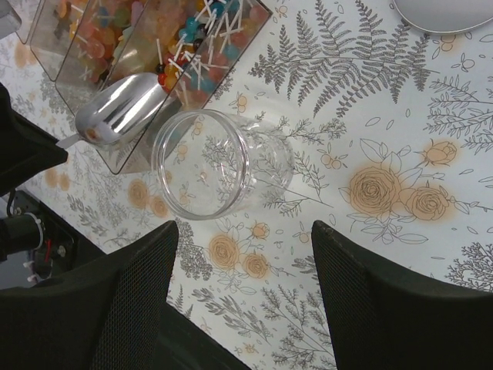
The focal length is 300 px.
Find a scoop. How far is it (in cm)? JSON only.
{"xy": [124, 108], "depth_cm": 30.7}
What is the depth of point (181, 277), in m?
0.375
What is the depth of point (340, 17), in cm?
25.4
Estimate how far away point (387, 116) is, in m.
0.243
